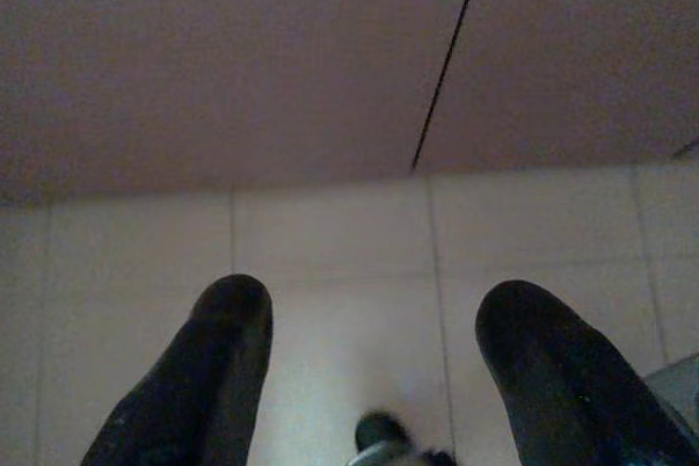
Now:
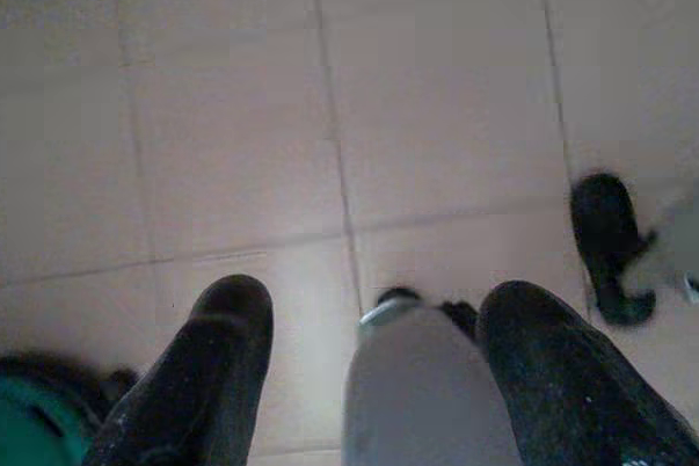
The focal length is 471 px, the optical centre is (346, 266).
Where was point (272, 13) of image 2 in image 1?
[385, 260]
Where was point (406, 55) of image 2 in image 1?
hidden
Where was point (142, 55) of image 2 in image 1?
hidden
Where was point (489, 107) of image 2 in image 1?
hidden
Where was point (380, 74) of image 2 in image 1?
hidden
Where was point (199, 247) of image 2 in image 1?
out of view
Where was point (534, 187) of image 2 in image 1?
hidden
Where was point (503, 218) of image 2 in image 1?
out of view
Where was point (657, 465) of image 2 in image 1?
on the gripper
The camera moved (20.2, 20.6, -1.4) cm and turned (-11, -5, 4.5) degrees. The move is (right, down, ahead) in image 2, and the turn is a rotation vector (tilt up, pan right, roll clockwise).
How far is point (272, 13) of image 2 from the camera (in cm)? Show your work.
Match in image 1: (385, 260)
Lens distortion: small
Corrected for the turn = (385, 260) rotated by (11, 5, -4.5) degrees = (424, 163)
Shift in x = 424 - 272 = 152 px
Pixels from centre = 424 - 346 = 78 px
Depth = (focal length * move right - pixels from centre * move ahead) / shift = (471 * 20.2 - 78 * (-1.4)) / 152 = (9514.2 - (-109.2)) / 152 = 9623.4 / 152 = 63.3 cm
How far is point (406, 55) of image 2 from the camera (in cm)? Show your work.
Match in image 1: hidden, so can't triangulate
Estimated depth ≈ 60.8 cm
